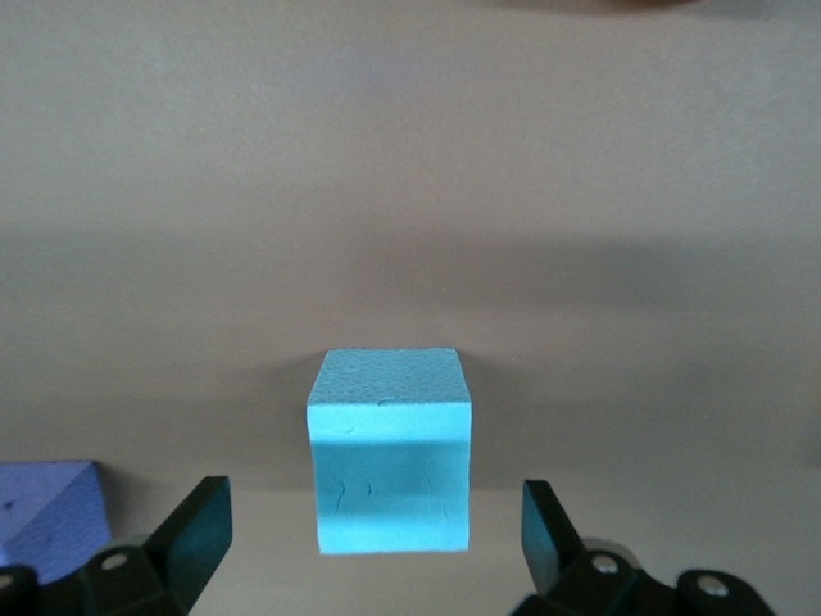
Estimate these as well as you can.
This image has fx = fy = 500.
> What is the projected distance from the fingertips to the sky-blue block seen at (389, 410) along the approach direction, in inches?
Looking down the gripper's axis, the fingertips are behind the sky-blue block seen at (389, 410) by 0.6 in.
